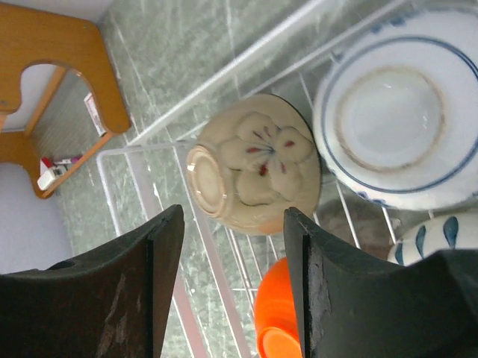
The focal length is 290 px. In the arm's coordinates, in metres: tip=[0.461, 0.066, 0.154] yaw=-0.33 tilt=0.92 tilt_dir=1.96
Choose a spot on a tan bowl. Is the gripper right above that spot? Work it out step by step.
Tan bowl: at (254, 165)
Spot straight below the gripper: (292, 189)
Offset right in the picture: about -0.019 m
Offset up in the picture: about 0.016 m
Picture right, in the arm's axes = (cos(yaw), sin(yaw)) = (cos(-0.33), sin(-0.33)) = (0.946, -0.324)
Picture up, in the arm's axes = (-sin(yaw), cos(yaw)) = (0.324, 0.946)
Move = offset right * picture right + offset up * picture up = -0.019 * (0.946, -0.324) + 0.016 * (0.324, 0.946) = (-0.013, 0.021) m
Goal = tip + move = (0.461, 0.066) + (-0.013, 0.021) = (0.448, 0.087) m
Distance to move = sqrt((-0.013)^2 + 0.021^2) = 0.025 m
Lined up (within 0.02 m)? 0.025 >= 0.02, so no
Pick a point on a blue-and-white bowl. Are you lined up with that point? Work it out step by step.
Blue-and-white bowl: at (396, 142)
Spot straight below the gripper: (292, 189)
Offset right in the picture: about 0.059 m
Offset up in the picture: about 0.035 m
Picture right, in the arm's axes = (cos(yaw), sin(yaw)) = (cos(-0.33), sin(-0.33)) = (0.946, -0.324)
Picture up, in the arm's axes = (-sin(yaw), cos(yaw)) = (0.324, 0.946)
Move = offset right * picture right + offset up * picture up = 0.059 * (0.946, -0.324) + 0.035 * (0.324, 0.946) = (0.067, 0.014) m
Goal = tip + move = (0.461, 0.066) + (0.067, 0.014) = (0.528, 0.080) m
Distance to move = sqrt(0.067^2 + 0.014^2) = 0.068 m
Lined up (within 0.02 m)? 0.068 >= 0.02, so no
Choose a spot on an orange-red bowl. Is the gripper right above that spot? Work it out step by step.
Orange-red bowl: at (280, 321)
Spot straight below the gripper: (292, 189)
Offset right in the picture: about -0.004 m
Offset up in the picture: about -0.100 m
Picture right, in the arm's axes = (cos(yaw), sin(yaw)) = (cos(-0.33), sin(-0.33)) = (0.946, -0.324)
Picture up, in the arm's axes = (-sin(yaw), cos(yaw)) = (0.324, 0.946)
Move = offset right * picture right + offset up * picture up = -0.004 * (0.946, -0.324) + (-0.100) * (0.324, 0.946) = (-0.036, -0.093) m
Goal = tip + move = (0.461, 0.066) + (-0.036, -0.093) = (0.425, -0.027) m
Distance to move = sqrt((-0.036)^2 + (-0.093)^2) = 0.100 m
Lined up (within 0.02 m)? 0.100 >= 0.02, so no
